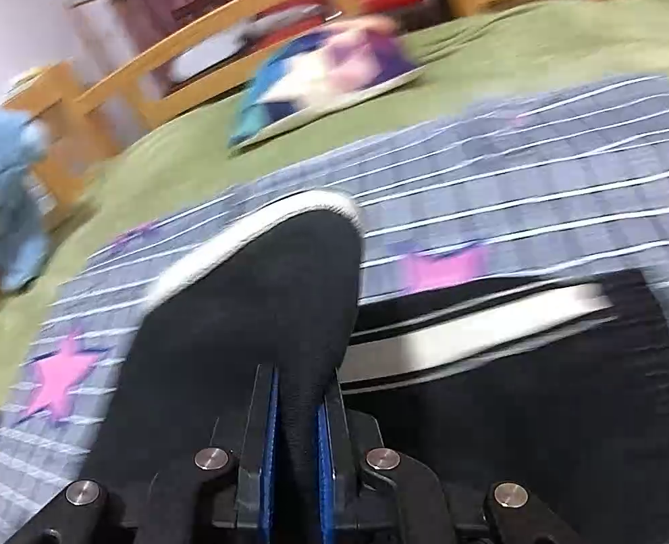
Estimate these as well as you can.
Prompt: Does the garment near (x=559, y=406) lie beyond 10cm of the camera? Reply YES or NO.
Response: YES

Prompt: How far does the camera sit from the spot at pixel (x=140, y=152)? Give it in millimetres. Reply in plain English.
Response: The camera is separated from the spot at pixel (x=140, y=152) by 1022mm.

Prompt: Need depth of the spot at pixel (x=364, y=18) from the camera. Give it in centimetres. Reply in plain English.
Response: The spot at pixel (x=364, y=18) lies at roughly 75.9cm from the camera.

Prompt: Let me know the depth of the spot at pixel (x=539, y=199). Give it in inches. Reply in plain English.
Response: The camera is separated from the spot at pixel (x=539, y=199) by 13.1in.

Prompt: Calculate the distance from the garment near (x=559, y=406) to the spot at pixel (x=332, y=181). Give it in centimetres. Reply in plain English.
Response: The vector from the garment near (x=559, y=406) to the spot at pixel (x=332, y=181) has a length of 37.7cm.

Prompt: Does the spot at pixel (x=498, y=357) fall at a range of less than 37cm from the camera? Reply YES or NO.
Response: YES

